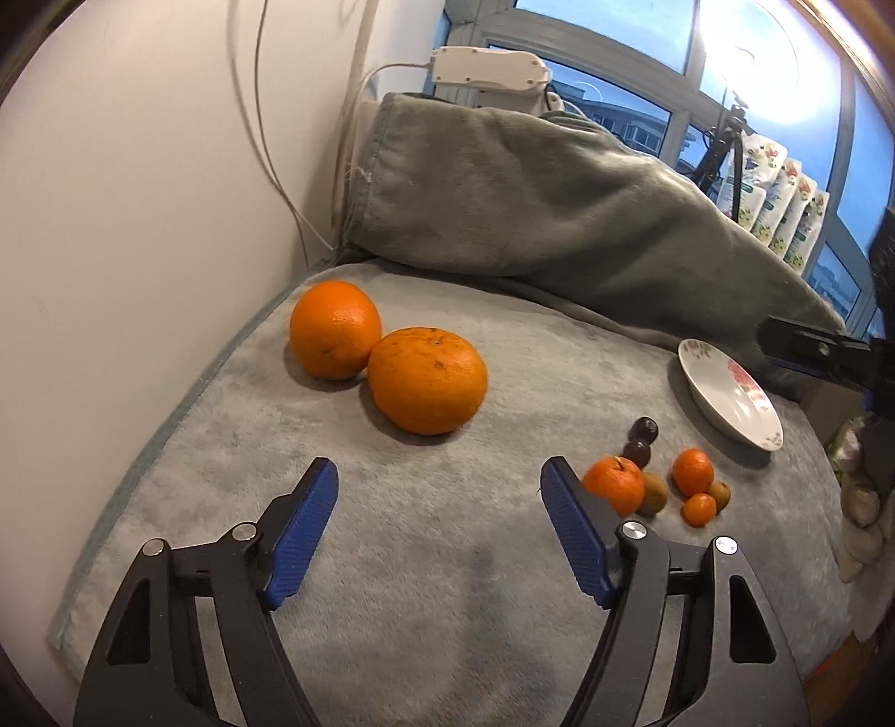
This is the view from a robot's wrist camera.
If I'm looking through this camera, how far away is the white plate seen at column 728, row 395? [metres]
0.32 metres
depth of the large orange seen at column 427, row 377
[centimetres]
18 centimetres
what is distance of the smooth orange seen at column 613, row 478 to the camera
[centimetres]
17 centimetres
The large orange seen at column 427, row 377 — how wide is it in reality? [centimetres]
7 centimetres
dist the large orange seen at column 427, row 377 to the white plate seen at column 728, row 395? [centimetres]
39 centimetres
